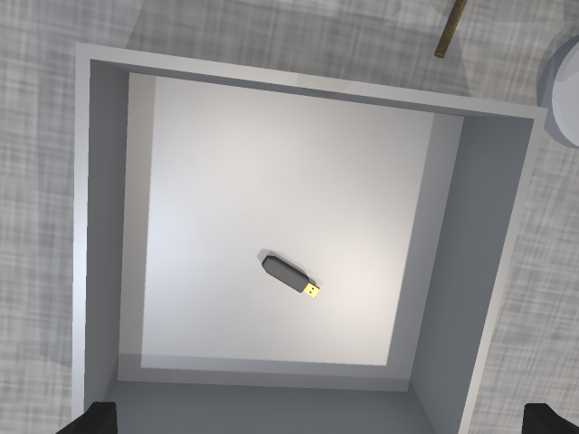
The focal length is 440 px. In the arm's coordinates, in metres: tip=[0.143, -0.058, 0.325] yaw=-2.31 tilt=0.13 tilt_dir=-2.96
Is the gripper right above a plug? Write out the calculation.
Plug: pixel (289, 275)
Where the gripper would land: (265, 214)
Error right in the picture ~ 0.017 m
Error up in the picture ~ -0.045 m
Picture right, in the arm's axes = (cos(yaw), sin(yaw)) = (cos(-2.31), sin(-2.31)) = (-0.674, -0.739)
Picture up, in the arm's axes = (-sin(yaw), cos(yaw)) = (0.739, -0.674)
Move = error right * picture right + error up * picture up = 0.017 * (-0.674, -0.739) + (-0.045) * (0.739, -0.674) = (-0.045, 0.018) m
Target = tip + move = (0.143, -0.058) + (-0.045, 0.018) = (0.098, -0.040) m
Distance to move = sqrt((-0.045)**2 + 0.018**2) = 0.048 m
Lined up (within 0.02 m)? 0.048 >= 0.02, so no
